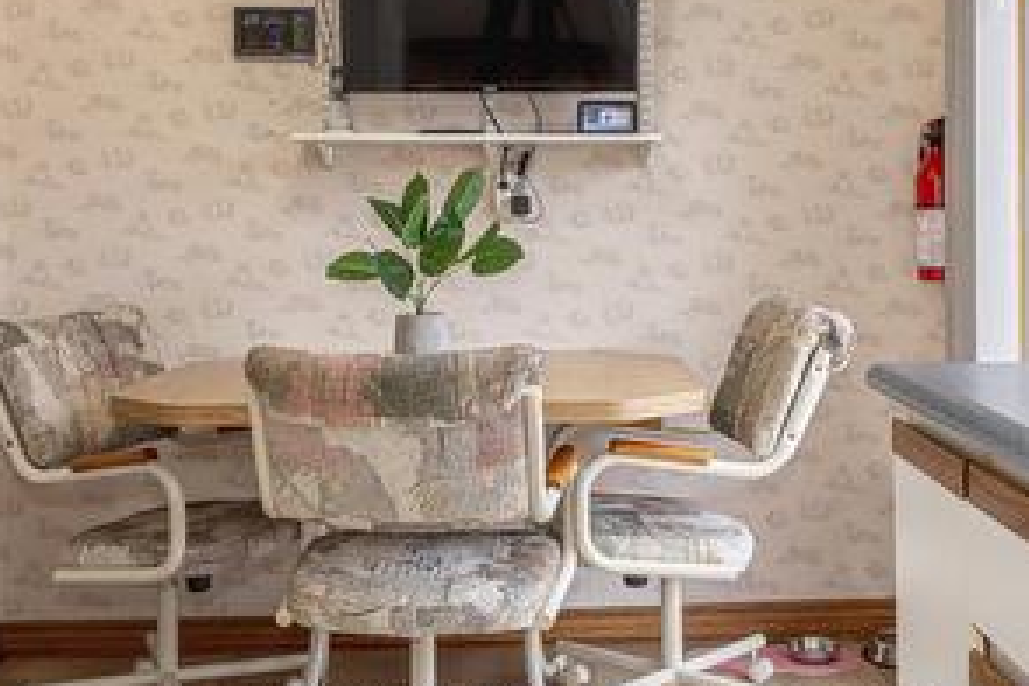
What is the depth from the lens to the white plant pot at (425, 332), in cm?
292.8
